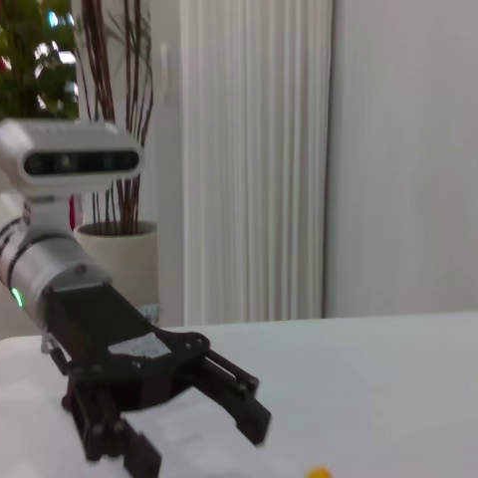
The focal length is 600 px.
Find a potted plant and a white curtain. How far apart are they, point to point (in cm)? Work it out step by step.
Potted plant: pixel (126, 257), depth ≈ 211.3 cm
White curtain: pixel (253, 160), depth ≈ 160.7 cm
Offset across the image ≈ 49.3 cm
Depth offset = 211.3 − 160.7 = 50.6 cm
Distance = √(offset across the image² + depth offset²) = √(49.3² + 50.6²) = 70.6 cm
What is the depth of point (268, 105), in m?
1.552
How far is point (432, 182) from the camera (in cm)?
107.9
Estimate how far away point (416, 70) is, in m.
1.114
